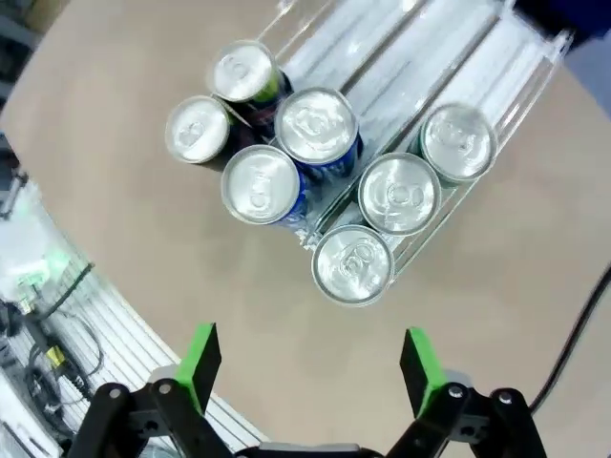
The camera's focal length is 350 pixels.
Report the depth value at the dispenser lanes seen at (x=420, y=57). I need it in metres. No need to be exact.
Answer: In camera coordinates, the dispenser lanes seen at (x=420, y=57) has a depth of 0.32 m.
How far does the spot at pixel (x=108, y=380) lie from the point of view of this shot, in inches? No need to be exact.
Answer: The estimated depth of the spot at pixel (x=108, y=380) from the camera is 23 in.
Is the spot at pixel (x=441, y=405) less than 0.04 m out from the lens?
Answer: no
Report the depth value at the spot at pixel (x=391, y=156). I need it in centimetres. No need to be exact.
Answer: The spot at pixel (x=391, y=156) sits 21 cm from the camera.
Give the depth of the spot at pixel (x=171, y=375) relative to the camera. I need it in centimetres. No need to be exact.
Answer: Measured from the camera, the spot at pixel (x=171, y=375) is 10 cm away.
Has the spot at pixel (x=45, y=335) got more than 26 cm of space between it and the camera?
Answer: yes
